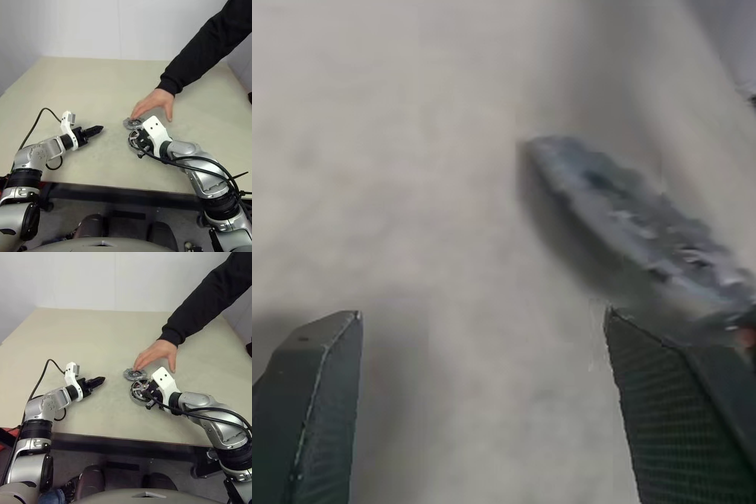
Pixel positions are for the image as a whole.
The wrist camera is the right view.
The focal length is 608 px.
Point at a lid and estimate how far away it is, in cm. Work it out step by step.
Location: (639, 228)
Edge pixels: (545, 137), (742, 315)
Size in the image = √((742 − 545)² + (315 − 137)²) = 266 px
Real size ≈ 8.5 cm
Depth = focal length × real size ÷ size in the image = 608 × 8.5 ÷ 266 = 19.4 cm
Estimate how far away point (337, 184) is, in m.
0.137
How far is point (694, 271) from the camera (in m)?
0.184
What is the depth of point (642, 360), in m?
0.089
